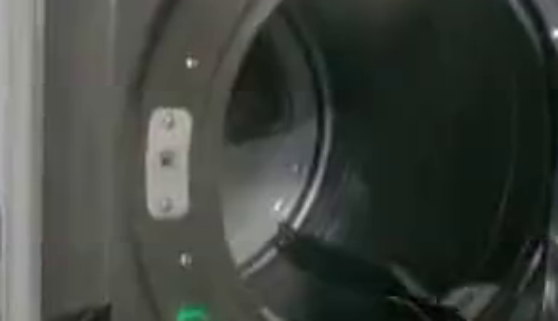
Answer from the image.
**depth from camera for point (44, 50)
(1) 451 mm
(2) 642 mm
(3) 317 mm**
1

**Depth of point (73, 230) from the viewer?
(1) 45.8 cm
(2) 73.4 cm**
1

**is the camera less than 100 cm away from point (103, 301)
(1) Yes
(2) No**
1

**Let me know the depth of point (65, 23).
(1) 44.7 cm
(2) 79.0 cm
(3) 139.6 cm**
1

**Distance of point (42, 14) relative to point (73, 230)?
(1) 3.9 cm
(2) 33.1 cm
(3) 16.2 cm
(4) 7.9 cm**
3

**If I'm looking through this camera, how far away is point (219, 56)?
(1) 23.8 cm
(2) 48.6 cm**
2

